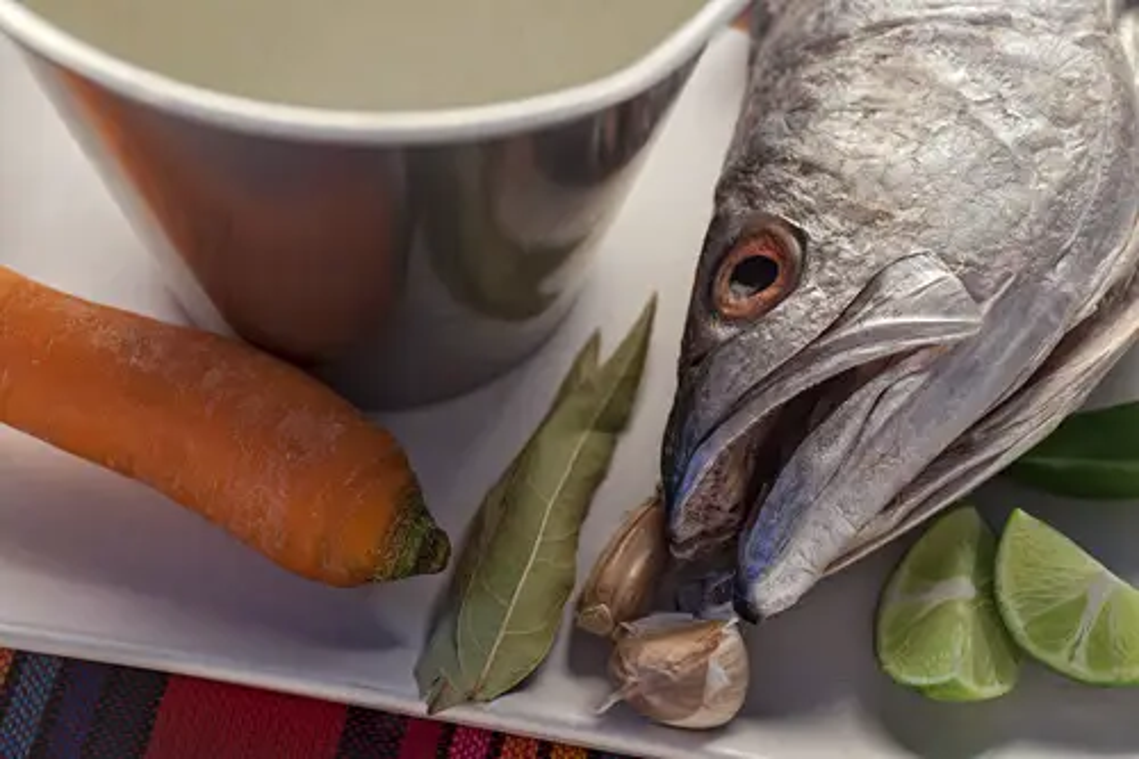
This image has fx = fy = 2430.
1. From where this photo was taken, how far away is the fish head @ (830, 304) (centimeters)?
I'd estimate 45.5 centimeters.
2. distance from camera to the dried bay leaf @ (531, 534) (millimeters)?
I'd say 495 millimeters.
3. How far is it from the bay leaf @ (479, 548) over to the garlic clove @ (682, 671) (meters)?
Close to 0.051 meters.
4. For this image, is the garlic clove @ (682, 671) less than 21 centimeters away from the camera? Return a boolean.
false
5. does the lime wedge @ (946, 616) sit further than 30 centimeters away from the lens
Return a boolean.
true
